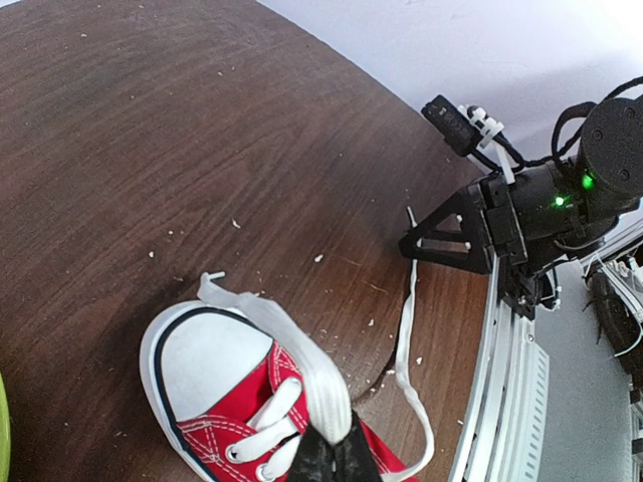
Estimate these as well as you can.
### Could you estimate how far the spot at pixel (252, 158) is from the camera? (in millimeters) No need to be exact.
I'd say 281 millimeters.

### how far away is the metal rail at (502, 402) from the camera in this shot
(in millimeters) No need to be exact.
The metal rail at (502, 402) sits about 284 millimeters away.

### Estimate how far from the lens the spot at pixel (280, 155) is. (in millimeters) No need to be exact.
Approximately 300 millimeters.

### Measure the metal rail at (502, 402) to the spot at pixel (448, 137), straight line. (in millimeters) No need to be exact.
Around 255 millimeters, point to point.

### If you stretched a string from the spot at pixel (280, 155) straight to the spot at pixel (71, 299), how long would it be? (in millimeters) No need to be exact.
They're about 212 millimeters apart.

